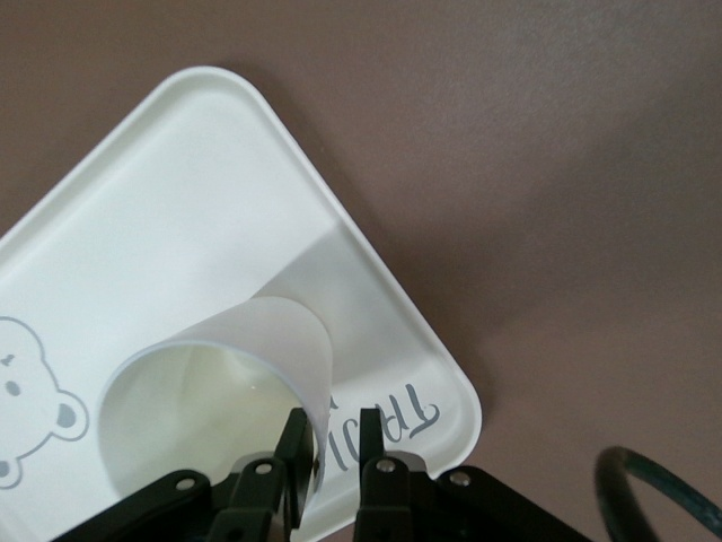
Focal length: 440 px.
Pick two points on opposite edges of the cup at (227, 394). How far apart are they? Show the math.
Real size ≈ 7.4 cm
Opposite edges: (103, 402), (329, 388)
Size in pixels = √((329 - 103)² + (402 - 388)²) = 226 px
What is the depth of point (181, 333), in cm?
15.2
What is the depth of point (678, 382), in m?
0.198
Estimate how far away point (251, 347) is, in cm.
13.9
